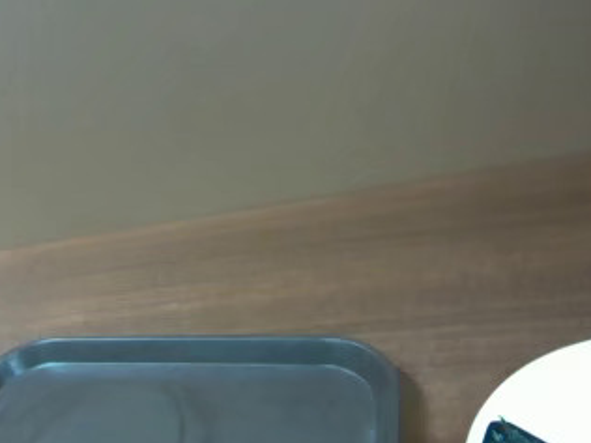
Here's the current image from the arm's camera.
How far away does the surface at (360, 419) sit from the point where this was shot, in meters? Return JSON.
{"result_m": 0.350}
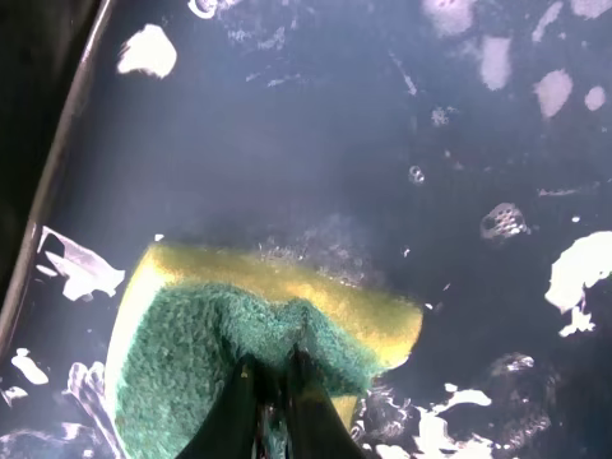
How far away does the surface at (134, 385) sit from the point where this was shot, in meters? Return JSON.
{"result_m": 0.096}
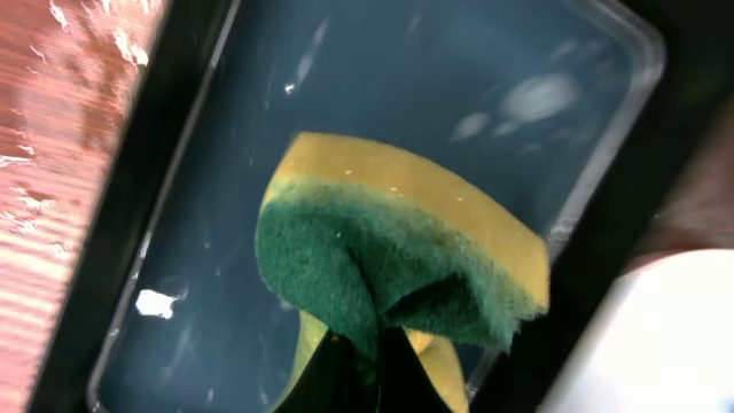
How far away does the surface at (713, 73) sit from the point where this was shot, in meters? Return JSON.
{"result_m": 0.147}
